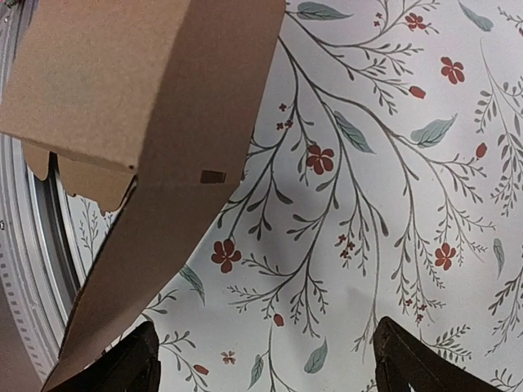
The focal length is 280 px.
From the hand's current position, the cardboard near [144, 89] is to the left.
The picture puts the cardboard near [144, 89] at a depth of 5 centimetres.
